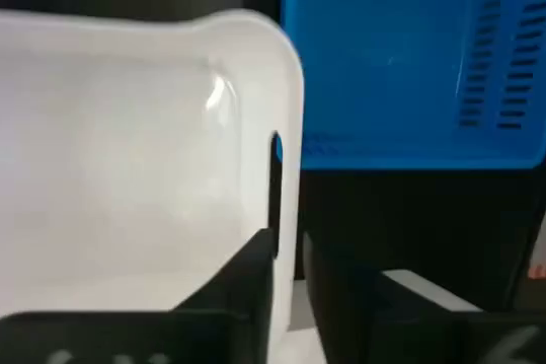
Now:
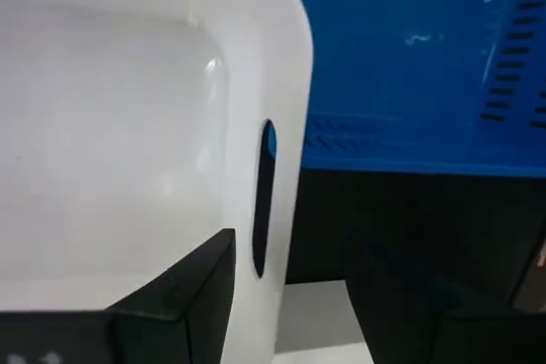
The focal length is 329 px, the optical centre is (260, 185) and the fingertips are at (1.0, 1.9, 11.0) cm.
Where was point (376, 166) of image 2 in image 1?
[365, 164]
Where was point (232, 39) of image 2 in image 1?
[242, 73]
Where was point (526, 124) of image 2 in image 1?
[493, 126]
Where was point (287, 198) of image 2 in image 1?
[291, 196]
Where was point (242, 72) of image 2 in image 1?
[251, 99]
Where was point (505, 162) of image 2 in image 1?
[475, 156]
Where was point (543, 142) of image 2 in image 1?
[512, 140]
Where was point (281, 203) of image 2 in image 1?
[287, 202]
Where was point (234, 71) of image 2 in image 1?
[245, 99]
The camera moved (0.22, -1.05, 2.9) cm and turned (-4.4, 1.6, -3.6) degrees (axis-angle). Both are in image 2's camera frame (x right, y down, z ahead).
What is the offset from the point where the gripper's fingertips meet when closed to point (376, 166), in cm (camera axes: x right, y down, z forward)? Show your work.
Match in image 1: (365, 164)
Lens distortion: small, but the parallax is too slight for a reliable depth
Depth ≈ 12.0 cm
Right of the camera = (x - centre x) × depth / focal length = (376 - 260) × 12.0 / 329 = 4.2 cm
Down from the camera = (y - centre y) × depth / focal length = (166 - 185) × 12.0 / 329 = -0.7 cm
Offset = (right, down, depth) - fingertips = (4.2, -0.7, 12.0) - (1.0, 1.9, 11.0) = (3.2, -2.6, 1.0) cm
Would closing now pinch that exact spot? no
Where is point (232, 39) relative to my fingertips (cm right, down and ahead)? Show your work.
Match in image 1: (242, 73)
Lens distortion: small
Without the rotation = (242, 73) rotated by (4.4, -1.6, 3.6) degrees = (240, 43)
Disparity in x = 240 - 232 = 8 px, too small to triangulate
Depth ≈ 13.8 cm
Right of the camera = (x - centre x) × depth / focal length = (232 - 260) × 13.8 / 329 = -1.2 cm
Down from the camera = (y - centre y) × depth / focal length = (39 - 185) × 13.8 / 329 = -6.1 cm
Offset = (right, down, depth) - fingertips = (-1.2, -6.1, 13.8) - (1.0, 1.9, 11.0) = (-2.2, -8.0, 2.8) cm
Would closing now pinch that exact spot? no
